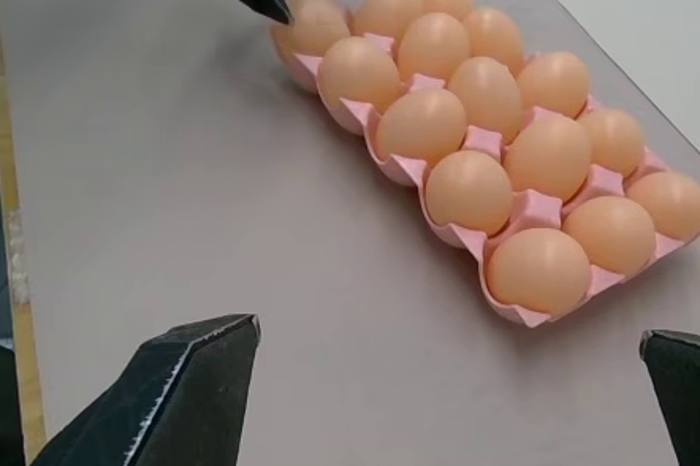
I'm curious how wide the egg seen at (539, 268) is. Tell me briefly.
Somewhere near 1.7 inches.
